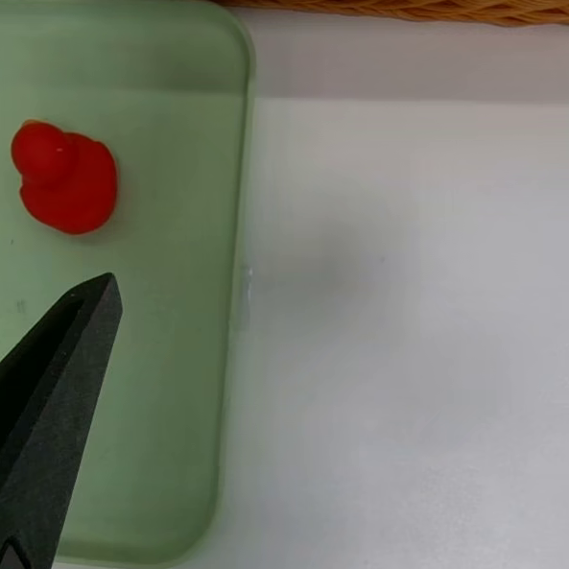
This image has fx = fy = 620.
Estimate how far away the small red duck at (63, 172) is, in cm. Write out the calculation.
Real size ≈ 4.4 cm
Endpoints: (46, 224), (76, 133)
Size in pixels = √((76 - 46)² + (224 - 133)²) = 96 px
Depth = focal length · real size / size in pixels = 620 · 4.4 / 96 = 28.4 cm
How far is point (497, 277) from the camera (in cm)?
29.3
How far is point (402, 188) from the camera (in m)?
0.300
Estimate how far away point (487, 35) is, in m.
0.306
